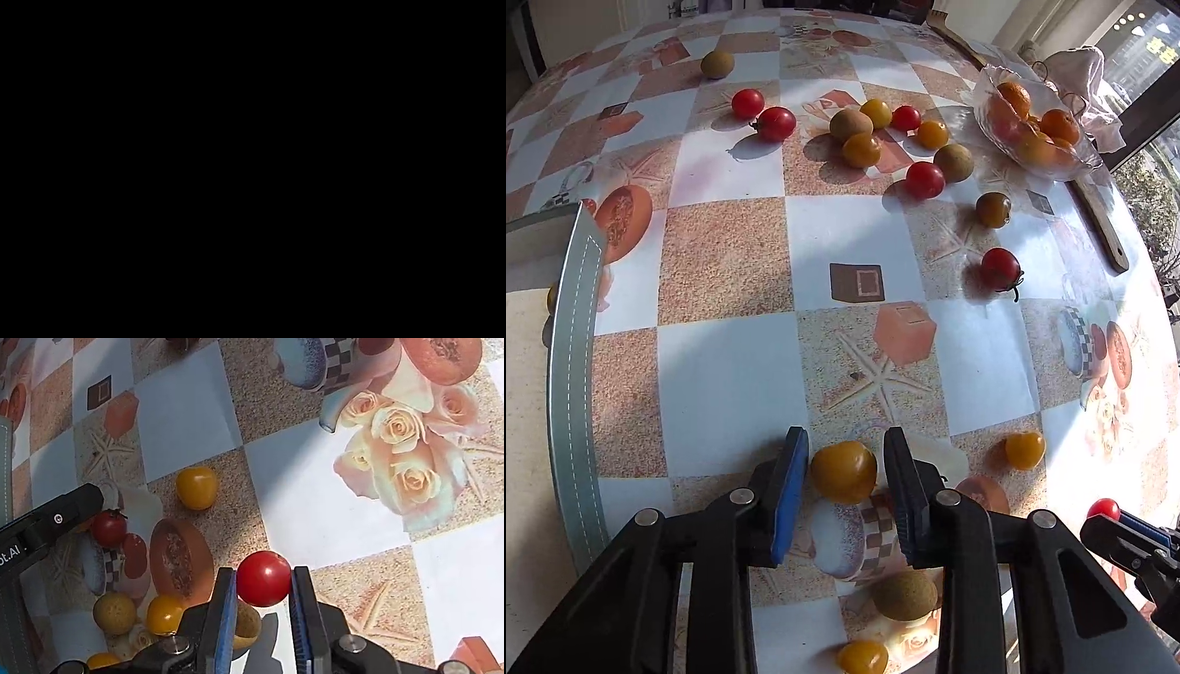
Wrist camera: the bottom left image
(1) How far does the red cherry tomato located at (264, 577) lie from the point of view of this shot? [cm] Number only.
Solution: 11.0
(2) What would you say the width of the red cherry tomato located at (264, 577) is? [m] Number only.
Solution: 0.018
